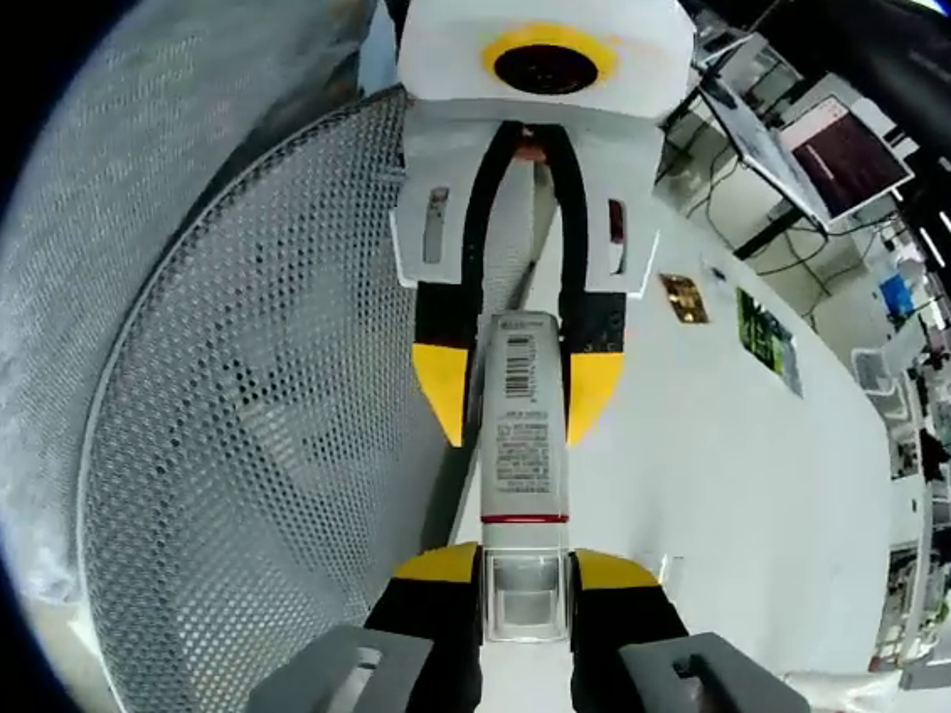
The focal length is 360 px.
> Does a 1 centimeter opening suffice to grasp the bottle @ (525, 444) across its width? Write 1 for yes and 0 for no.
0
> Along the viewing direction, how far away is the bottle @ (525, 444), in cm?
~11.4 centimeters
